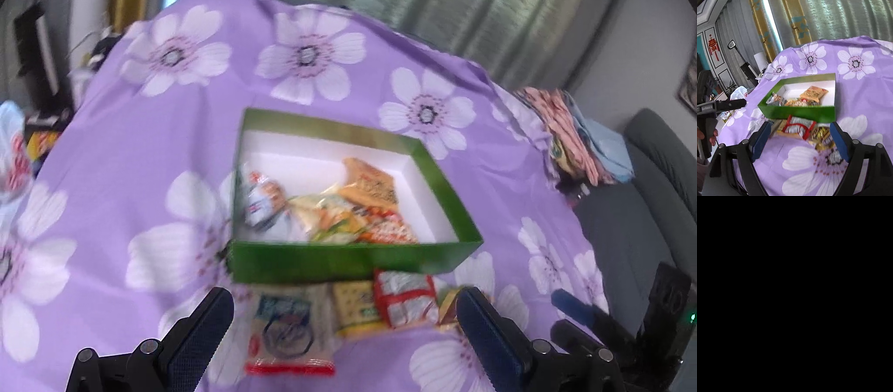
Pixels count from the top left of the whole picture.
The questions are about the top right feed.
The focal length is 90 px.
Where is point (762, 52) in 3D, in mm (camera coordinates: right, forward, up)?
(-459, 1126, 640)

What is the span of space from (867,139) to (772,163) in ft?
0.84

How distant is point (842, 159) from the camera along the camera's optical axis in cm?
15.2

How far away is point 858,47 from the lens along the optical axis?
378mm

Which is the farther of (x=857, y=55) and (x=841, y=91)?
(x=857, y=55)

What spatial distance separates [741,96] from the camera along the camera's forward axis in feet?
2.79

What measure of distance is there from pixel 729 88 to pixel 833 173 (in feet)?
8.61

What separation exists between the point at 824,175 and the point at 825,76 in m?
0.35

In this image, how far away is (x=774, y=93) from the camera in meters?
0.40

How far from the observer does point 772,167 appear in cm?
18.6

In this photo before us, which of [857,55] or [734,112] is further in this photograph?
[734,112]

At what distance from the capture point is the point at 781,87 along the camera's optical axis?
467mm

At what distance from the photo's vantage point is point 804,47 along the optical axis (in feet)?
1.87

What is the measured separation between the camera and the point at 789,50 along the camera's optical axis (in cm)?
67.3

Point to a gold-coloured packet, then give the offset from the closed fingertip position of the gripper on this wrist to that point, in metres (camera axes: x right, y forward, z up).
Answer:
[822, 135], offset (0.046, 0.048, -0.043)

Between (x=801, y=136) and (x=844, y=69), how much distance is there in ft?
1.47

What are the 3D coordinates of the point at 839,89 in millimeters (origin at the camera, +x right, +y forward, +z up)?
(189, 360, 37)

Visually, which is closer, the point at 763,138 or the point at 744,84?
the point at 763,138
